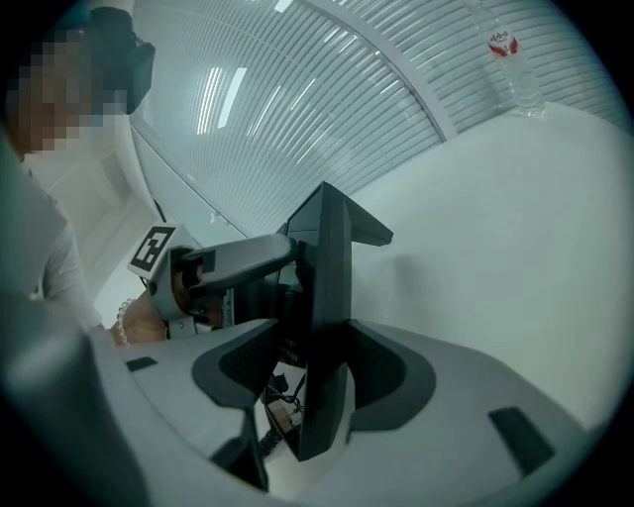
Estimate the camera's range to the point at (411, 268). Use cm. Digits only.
15.2

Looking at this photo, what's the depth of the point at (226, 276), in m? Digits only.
0.097

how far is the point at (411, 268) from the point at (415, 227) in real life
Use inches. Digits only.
2.5

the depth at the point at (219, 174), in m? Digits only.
0.632

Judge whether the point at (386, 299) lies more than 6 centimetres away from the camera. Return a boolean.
true

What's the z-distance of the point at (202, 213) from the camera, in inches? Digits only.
39.1

